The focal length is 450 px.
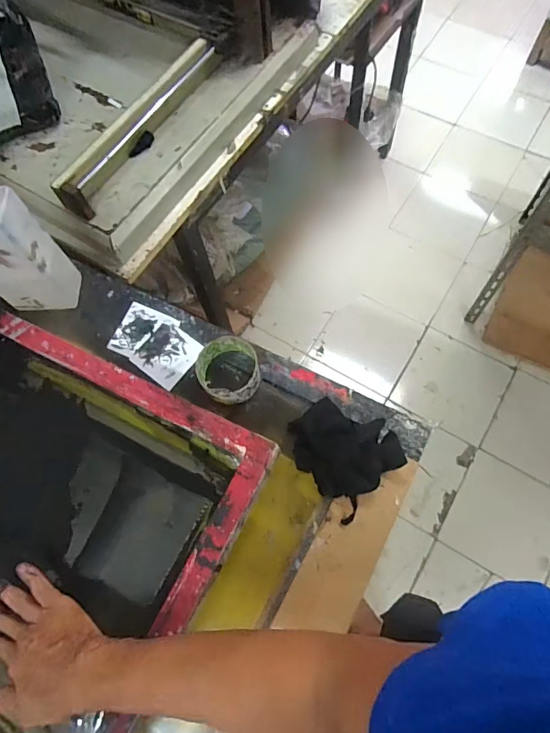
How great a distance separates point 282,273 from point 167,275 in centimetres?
40.2

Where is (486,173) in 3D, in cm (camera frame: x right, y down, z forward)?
(82.8, -75.4, 175.2)

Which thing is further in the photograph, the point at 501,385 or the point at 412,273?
the point at 412,273

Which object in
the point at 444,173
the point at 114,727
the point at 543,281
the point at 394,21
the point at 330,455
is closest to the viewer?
the point at 114,727

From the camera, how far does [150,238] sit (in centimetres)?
78.2

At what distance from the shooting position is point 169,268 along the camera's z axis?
1318 mm

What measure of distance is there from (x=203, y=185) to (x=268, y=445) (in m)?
0.55

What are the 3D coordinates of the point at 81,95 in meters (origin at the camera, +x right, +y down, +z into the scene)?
(-0.365, -0.511, 0.844)

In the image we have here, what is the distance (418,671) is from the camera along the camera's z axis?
23.8cm

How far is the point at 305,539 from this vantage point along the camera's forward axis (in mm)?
541

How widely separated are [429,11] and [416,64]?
9.12 inches

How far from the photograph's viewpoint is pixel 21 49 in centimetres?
71.3

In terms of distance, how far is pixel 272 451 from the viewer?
50.1 cm

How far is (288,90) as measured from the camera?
90.6cm

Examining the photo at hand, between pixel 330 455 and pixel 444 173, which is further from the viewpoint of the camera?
pixel 444 173

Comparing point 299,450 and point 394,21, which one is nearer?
point 299,450

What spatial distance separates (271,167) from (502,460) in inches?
44.59

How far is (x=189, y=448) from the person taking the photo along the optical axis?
548mm

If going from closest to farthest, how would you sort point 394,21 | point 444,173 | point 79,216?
point 79,216, point 394,21, point 444,173

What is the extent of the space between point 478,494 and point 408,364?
0.43m

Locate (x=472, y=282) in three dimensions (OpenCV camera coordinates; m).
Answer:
(0.672, -0.284, 1.523)

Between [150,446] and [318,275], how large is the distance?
1095 mm

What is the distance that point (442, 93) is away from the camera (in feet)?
6.61
